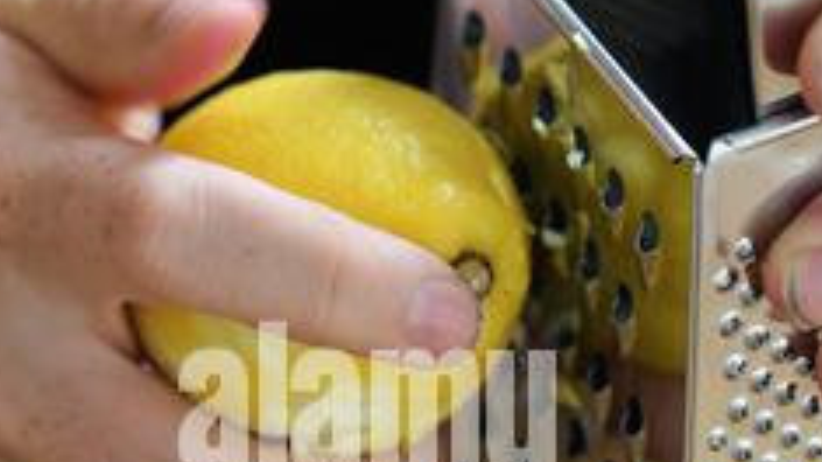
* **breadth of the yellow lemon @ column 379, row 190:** 0.062 m.
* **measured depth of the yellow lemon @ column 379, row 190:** 0.538 m.
